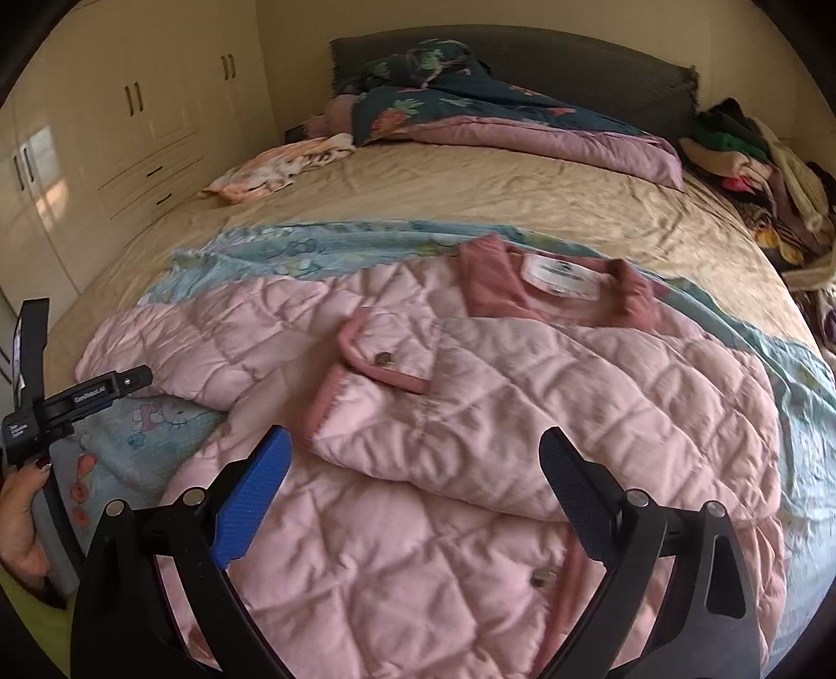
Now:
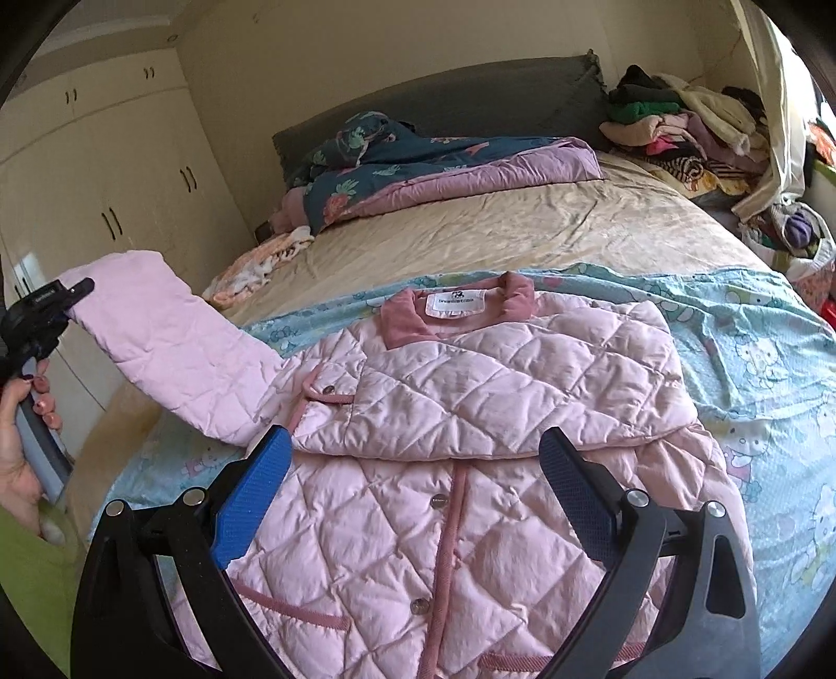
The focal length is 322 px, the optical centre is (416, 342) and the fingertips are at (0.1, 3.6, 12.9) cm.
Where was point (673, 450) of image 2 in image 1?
[761, 538]
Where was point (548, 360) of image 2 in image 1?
[689, 402]
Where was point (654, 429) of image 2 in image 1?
[759, 515]
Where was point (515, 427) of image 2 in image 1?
[659, 493]
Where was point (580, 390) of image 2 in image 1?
[713, 452]
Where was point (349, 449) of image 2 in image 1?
[417, 480]
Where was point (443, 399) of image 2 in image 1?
[572, 426]
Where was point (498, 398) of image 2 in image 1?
[644, 445]
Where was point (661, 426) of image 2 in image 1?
[764, 512]
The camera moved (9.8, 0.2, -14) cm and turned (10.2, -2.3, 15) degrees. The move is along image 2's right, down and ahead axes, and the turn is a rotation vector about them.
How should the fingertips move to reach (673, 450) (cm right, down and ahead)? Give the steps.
In image 1: (761, 538)
Lens distortion: too large to triangulate
Depth ≈ 20.6 cm
Right of the camera ≈ 23.0 cm
Down from the camera ≈ 9.6 cm
From the fingertips = (right, down, depth) - fingertips = (23.0, 9.6, 20.6) - (0.1, 3.6, 12.9) = (22.9, 6.0, 7.7) cm
Between the fingers? no
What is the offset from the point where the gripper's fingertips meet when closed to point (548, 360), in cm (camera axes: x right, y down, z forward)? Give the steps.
In image 1: (689, 402)
Lens distortion: too large to triangulate
Depth ≈ 30.9 cm
Right of the camera ≈ 13.5 cm
Down from the camera ≈ 1.8 cm
From the fingertips = (right, down, depth) - fingertips = (13.5, 1.8, 30.9) - (0.1, 3.6, 12.9) = (13.4, -1.8, 18.0) cm
Between the fingers? no
